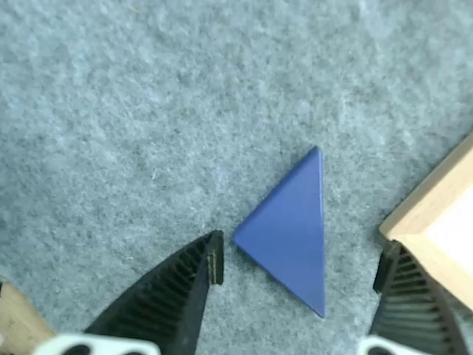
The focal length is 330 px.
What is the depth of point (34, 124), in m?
0.13
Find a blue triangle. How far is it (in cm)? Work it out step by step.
Pixel: (292, 225)
Edges: (233, 233), (323, 232)
Size in pixels = √((323 - 233)² + (233 - 232)²) = 90 px
Real size ≈ 3.3 cm
Distance from the camera = focal length × real size / size in pixels = 330 × 3.3 / 90 = 12.1 cm
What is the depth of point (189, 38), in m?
0.12
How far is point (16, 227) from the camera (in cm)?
13.7
